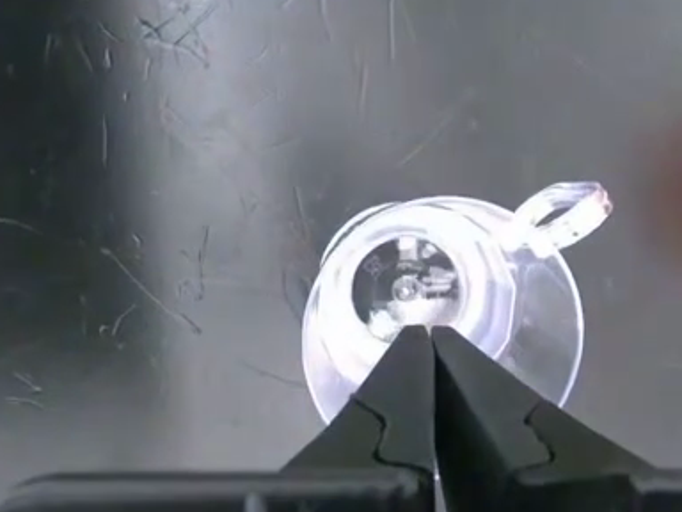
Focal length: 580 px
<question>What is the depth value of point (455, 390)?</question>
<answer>81 mm</answer>
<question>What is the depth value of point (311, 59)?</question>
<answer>221 mm</answer>
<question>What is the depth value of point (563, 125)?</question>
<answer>225 mm</answer>
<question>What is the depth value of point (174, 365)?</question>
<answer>232 mm</answer>
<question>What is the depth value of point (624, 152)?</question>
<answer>227 mm</answer>
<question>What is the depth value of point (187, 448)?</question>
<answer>235 mm</answer>
